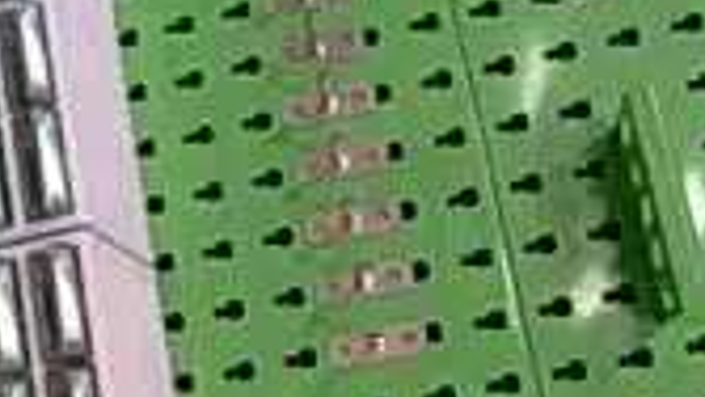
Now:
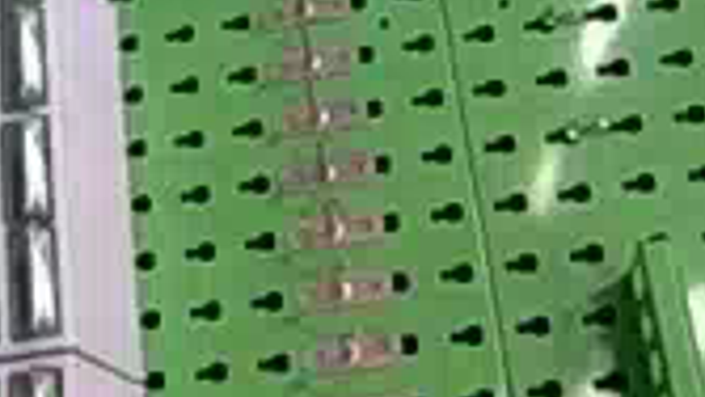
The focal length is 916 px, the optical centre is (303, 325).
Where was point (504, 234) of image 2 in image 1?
[494, 97]
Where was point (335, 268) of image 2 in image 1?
[332, 142]
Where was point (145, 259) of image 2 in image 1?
[146, 146]
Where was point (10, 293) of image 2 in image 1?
[21, 177]
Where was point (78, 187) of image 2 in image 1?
[77, 72]
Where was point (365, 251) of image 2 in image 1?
[359, 123]
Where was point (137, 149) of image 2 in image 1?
[128, 39]
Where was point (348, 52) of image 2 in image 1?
out of view
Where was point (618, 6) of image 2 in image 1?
out of view
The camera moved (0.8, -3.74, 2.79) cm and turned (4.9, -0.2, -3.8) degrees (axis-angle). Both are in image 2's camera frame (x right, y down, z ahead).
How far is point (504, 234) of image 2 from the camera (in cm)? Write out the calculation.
Same point in image 1: (494, 97)
Lens distortion: small
With the camera's turn undone = (494, 97) rotated by (-4.9, 0.2, 3.8) degrees = (506, 191)
Disparity in y = 191 - 234 = -43 px
Pixels from centre = 191 - 325 = -134 px
Depth = (focal length * move down - pixels from centre * move ahead) / disparity = (916 * (-3.74) - (-134) * 2.79) / (-43) = (-3425.84 - (-373.86)) / (-43) = -3051.98 / (-43) = 71.0 cm
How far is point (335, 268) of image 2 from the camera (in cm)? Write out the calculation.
Same point in image 1: (332, 142)
Lens distortion: small
With the camera's turn undone = (332, 142) rotated by (-4.9, 0.2, 3.8) degrees = (344, 225)
Disparity in y = 225 - 268 = -43 px
Pixels from centre = 225 - 325 = -100 px
Depth = (focal length * move down - pixels from centre * move ahead) / disparity = (916 * (-3.74) - (-100) * 2.79) / (-43) = (-3425.84 - (-279)) / (-43) = -3146.84 / (-43) = 73.2 cm
